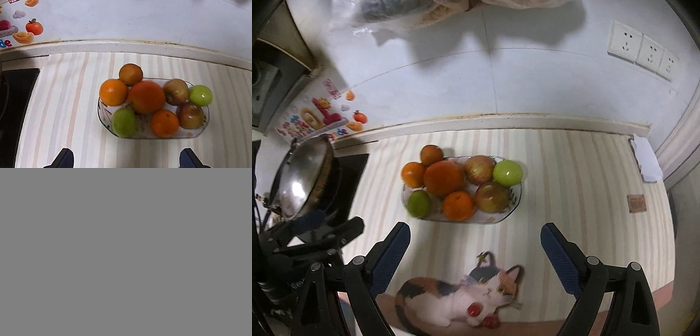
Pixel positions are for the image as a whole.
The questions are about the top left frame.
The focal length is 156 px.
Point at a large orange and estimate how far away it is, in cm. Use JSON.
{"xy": [146, 96], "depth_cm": 32.1}
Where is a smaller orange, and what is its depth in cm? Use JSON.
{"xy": [113, 91], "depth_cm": 33.0}
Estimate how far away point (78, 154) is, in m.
0.335
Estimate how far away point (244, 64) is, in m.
0.455
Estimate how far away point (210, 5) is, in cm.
29.4
